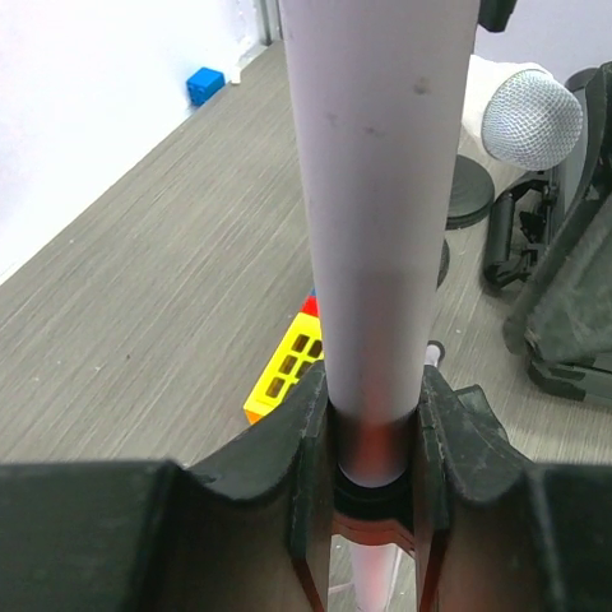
(1) Which horizontal direction does the white microphone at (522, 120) take toward the yellow block at (296, 356) in this image, right or left?
[A] left [B] right
Solution: A
(2) Vertically in the image, from the white microphone to the yellow block at (296, 356): up or down?
[A] up [B] down
Solution: B
(3) What depth direction, closer to the camera or farther from it, takes the white microphone to the yellow block at (296, 356)?
[A] farther [B] closer
Solution: A
